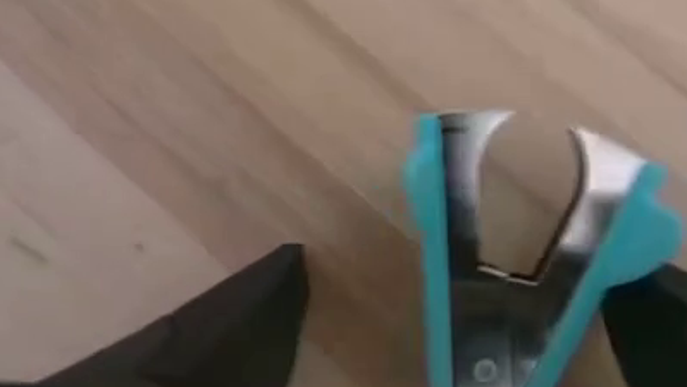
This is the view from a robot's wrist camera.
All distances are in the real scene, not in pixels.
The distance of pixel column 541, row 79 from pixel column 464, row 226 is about 4.8 cm.
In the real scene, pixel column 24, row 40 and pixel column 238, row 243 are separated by 6.3 cm, point to point.
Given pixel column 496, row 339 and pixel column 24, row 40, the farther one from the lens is pixel column 24, row 40.
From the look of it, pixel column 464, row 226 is 8.1 cm from the camera.
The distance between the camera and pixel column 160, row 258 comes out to 11.4 cm.
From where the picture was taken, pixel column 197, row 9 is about 12.0 cm away.
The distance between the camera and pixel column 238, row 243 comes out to 11.3 cm.
